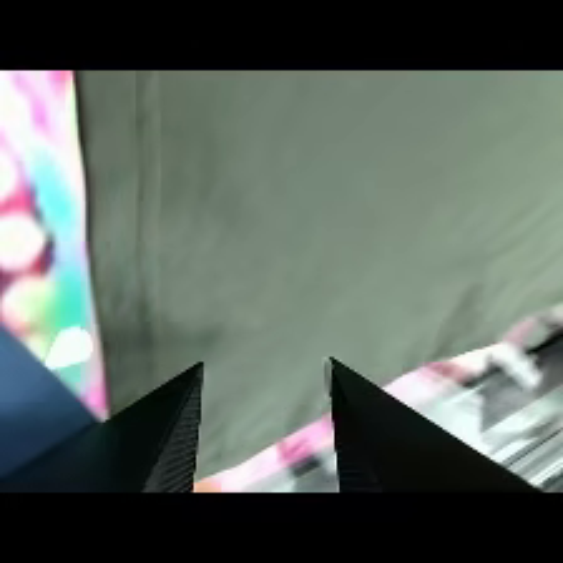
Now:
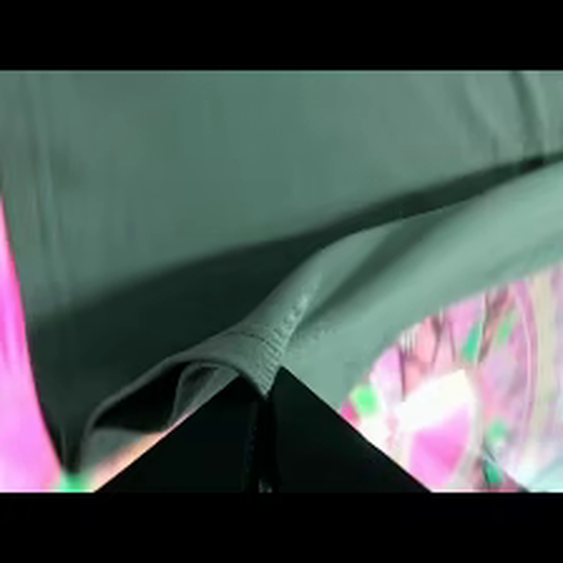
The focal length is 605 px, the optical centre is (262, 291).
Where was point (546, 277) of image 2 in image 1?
out of view
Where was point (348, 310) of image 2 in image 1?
out of view
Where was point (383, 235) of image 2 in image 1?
out of view
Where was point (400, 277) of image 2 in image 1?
out of view
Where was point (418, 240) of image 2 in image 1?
out of view
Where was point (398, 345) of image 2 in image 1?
out of view
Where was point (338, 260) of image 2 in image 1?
out of view
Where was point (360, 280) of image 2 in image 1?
out of view
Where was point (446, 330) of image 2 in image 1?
out of view
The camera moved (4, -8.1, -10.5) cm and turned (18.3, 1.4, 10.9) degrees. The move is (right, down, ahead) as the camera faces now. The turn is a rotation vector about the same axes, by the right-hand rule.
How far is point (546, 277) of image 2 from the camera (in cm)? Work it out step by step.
Same point in image 1: out of view, so can't triangulate
Depth by eye ≈ 53.9 cm
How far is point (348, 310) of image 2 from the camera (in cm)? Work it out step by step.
Same point in image 1: out of view, so can't triangulate
Depth by eye ≈ 37.7 cm
